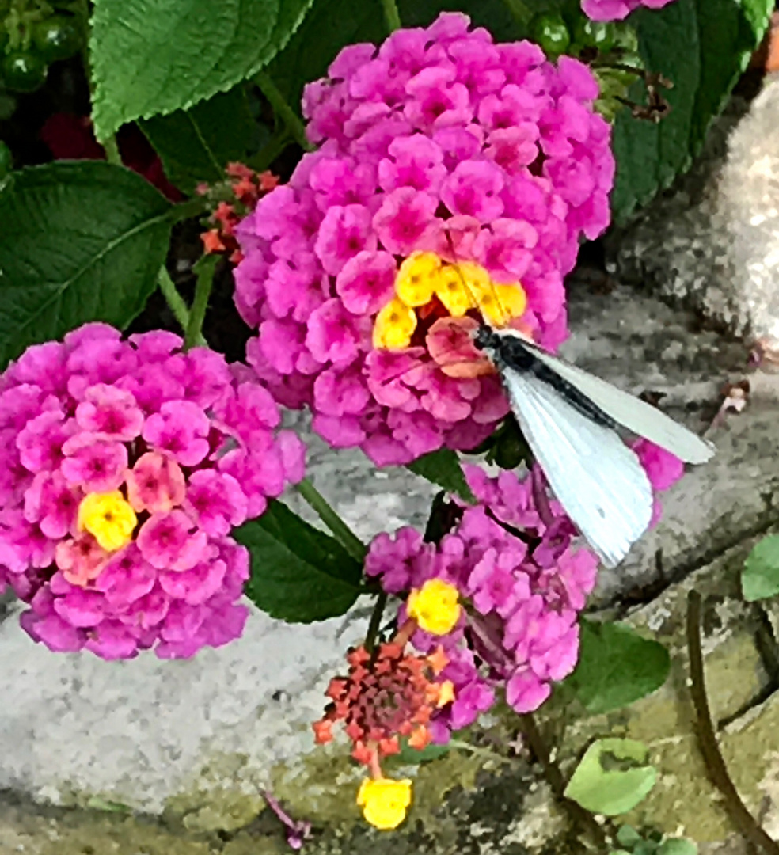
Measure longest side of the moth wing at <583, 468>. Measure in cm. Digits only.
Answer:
2.4
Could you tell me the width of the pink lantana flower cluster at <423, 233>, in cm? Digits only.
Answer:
3.5
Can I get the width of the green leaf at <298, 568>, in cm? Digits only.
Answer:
1.4
